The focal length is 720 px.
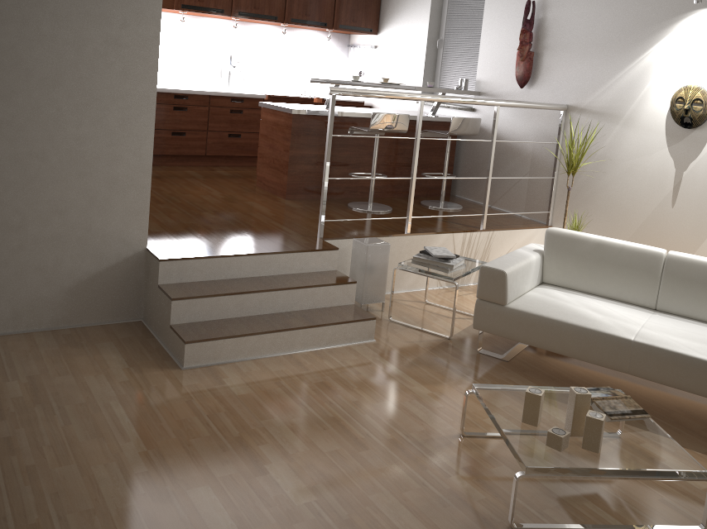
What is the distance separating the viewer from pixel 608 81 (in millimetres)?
5621

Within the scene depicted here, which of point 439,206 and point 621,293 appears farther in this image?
point 439,206

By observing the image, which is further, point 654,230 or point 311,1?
point 311,1

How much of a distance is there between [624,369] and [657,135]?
2197 mm

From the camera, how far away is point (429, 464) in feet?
10.7

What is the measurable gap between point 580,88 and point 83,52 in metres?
3.92

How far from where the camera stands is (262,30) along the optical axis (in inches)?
319

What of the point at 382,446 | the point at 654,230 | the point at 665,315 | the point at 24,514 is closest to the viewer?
the point at 24,514

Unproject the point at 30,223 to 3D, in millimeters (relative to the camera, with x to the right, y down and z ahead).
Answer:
(-1783, -227, 4002)

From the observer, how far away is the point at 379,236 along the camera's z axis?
5305mm

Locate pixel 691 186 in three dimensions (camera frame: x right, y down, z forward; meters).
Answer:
(2.40, -0.55, 5.13)

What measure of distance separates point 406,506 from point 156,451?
1045 mm

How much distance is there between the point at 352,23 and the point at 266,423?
5711 millimetres

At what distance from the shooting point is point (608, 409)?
3.26 meters

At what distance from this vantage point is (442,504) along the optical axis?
2.99 meters

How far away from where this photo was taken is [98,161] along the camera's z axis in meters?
4.09

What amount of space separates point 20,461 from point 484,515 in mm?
1815

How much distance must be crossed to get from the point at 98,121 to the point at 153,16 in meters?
0.68

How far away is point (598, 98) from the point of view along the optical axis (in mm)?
5714

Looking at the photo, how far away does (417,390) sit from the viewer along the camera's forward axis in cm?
395

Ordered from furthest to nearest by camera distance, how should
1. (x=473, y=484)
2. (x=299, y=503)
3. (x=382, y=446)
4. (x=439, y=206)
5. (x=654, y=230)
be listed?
(x=439, y=206) → (x=654, y=230) → (x=382, y=446) → (x=473, y=484) → (x=299, y=503)

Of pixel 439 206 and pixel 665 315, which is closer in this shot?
pixel 665 315

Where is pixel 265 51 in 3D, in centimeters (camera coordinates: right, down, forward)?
(-103, -247, 820)
